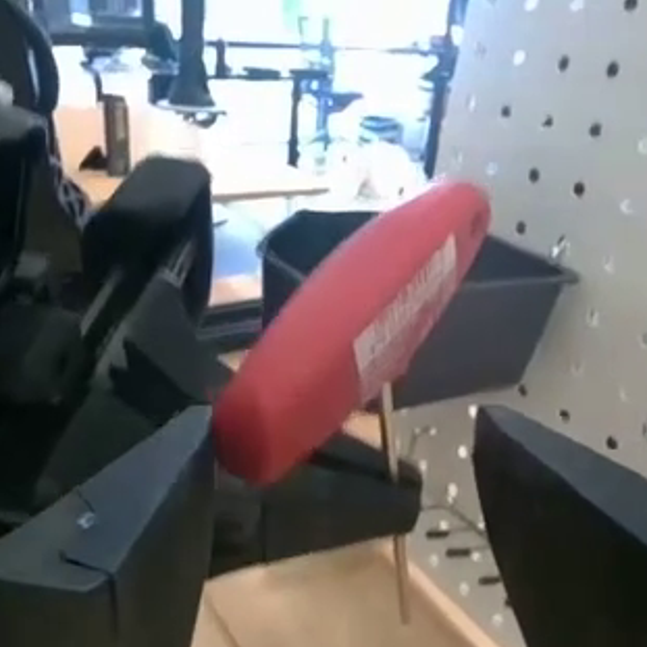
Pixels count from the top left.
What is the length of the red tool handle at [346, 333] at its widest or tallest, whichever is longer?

Approximately 68 mm

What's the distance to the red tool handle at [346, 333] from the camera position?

Approximately 111 mm

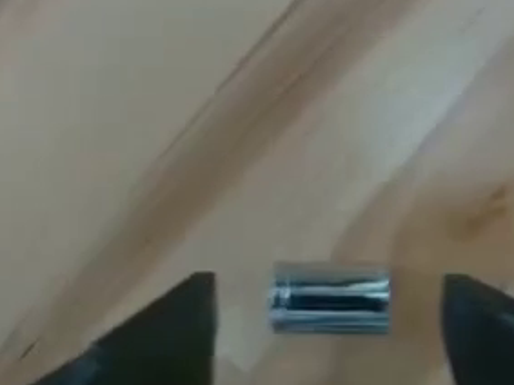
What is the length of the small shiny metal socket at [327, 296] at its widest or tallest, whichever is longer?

Approximately 28 mm

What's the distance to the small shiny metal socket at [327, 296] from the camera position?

Approximately 138 mm

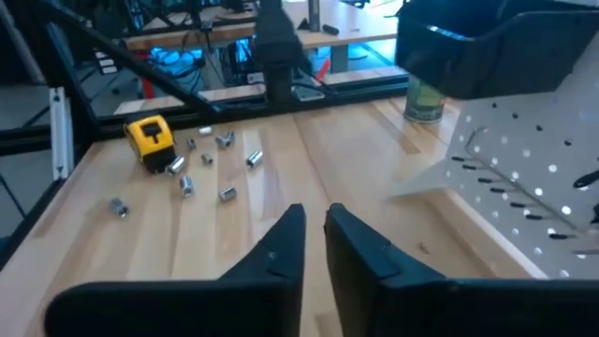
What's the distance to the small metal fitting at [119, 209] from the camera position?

Approximately 381 mm

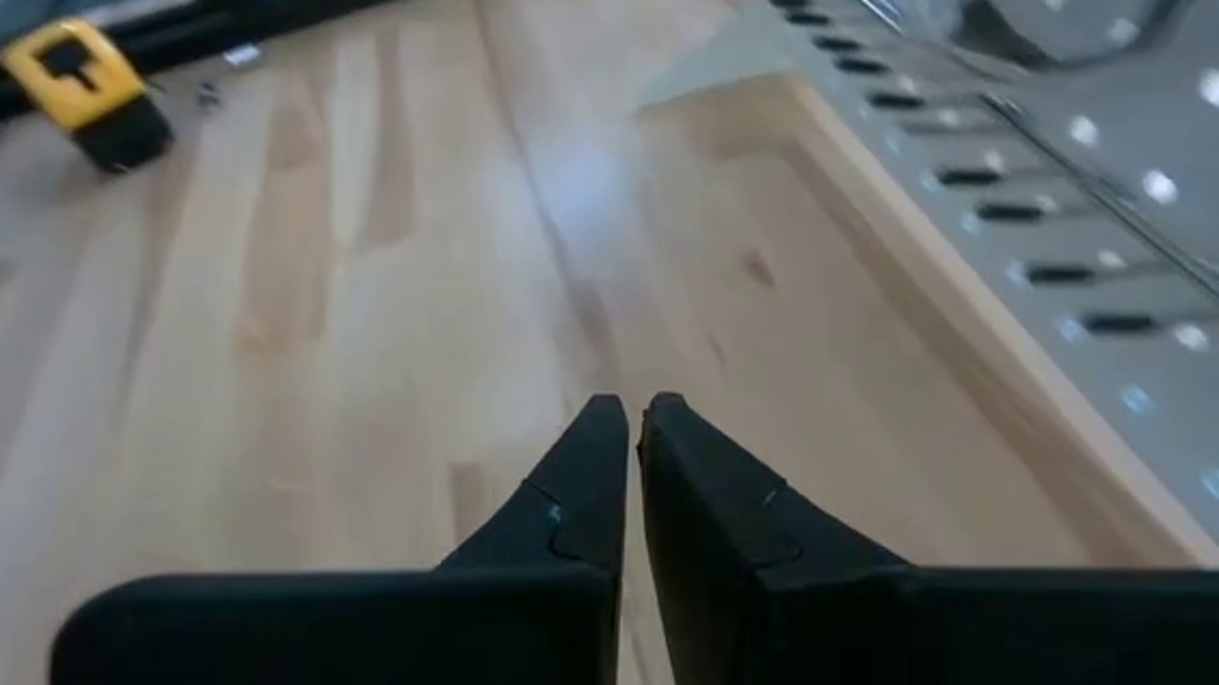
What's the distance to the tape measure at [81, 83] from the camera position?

Approximately 388 mm

